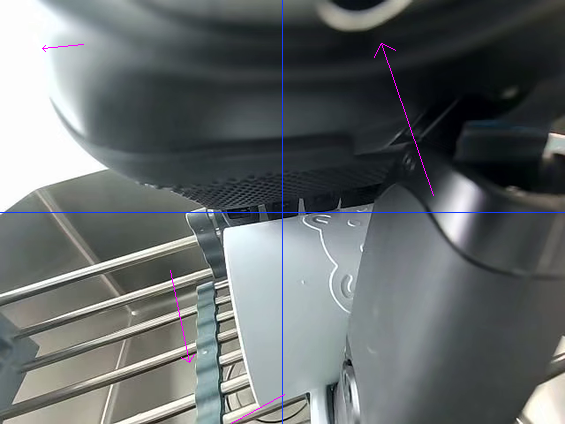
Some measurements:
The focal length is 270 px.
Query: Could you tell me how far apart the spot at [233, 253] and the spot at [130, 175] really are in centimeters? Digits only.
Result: 3.7
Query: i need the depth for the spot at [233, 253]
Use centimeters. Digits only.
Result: 8.5
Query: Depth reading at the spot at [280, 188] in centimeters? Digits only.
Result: 7.4
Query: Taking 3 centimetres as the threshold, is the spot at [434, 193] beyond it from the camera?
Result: yes
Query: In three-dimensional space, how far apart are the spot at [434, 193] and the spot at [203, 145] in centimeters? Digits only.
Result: 4.5
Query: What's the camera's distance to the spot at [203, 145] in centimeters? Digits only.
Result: 5.5
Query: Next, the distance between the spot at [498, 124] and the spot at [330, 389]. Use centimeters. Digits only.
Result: 8.3
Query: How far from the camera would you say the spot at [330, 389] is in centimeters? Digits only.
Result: 8.4
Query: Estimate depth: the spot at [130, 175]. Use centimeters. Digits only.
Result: 5.8
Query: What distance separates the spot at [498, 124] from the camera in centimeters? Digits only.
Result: 4.6
